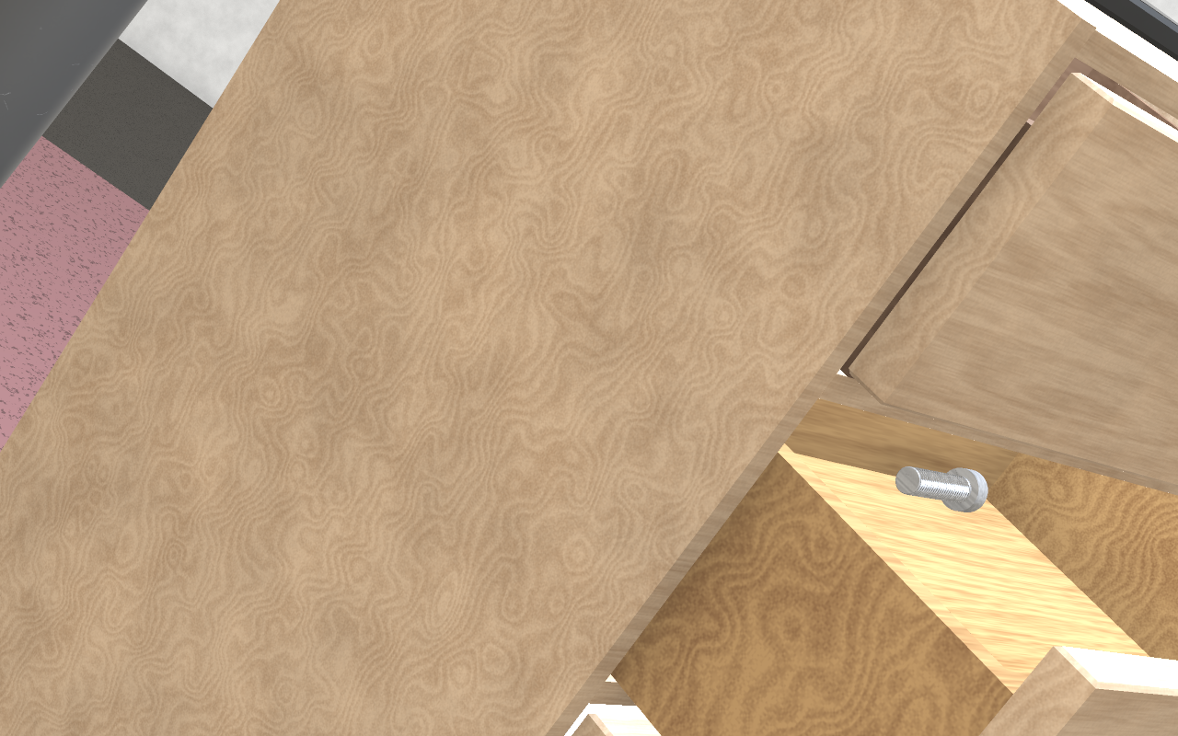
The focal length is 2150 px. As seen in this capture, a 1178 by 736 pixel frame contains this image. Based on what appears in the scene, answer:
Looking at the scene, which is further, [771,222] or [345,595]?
[345,595]

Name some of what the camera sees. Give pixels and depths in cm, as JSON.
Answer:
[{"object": "bolt", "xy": [945, 487], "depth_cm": 74.8}]

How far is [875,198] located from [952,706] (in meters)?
0.105

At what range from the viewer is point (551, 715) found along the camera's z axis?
480 millimetres

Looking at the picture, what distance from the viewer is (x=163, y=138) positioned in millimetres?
4146

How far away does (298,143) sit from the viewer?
0.562 meters

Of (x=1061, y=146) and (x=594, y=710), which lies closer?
(x=1061, y=146)

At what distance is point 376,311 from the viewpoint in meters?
0.534

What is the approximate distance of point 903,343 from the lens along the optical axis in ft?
1.478

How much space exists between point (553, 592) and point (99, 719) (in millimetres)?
158

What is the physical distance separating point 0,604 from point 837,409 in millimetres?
274

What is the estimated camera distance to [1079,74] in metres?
0.436

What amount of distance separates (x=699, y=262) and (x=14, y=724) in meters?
0.252

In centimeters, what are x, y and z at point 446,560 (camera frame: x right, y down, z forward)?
(-3.3, 4.5, 50.7)

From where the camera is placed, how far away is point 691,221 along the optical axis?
0.478 meters

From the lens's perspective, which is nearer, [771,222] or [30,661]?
[771,222]

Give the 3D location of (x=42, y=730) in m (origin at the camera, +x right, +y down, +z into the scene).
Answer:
(-0.149, 0.099, 0.589)

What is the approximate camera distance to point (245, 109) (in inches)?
22.71
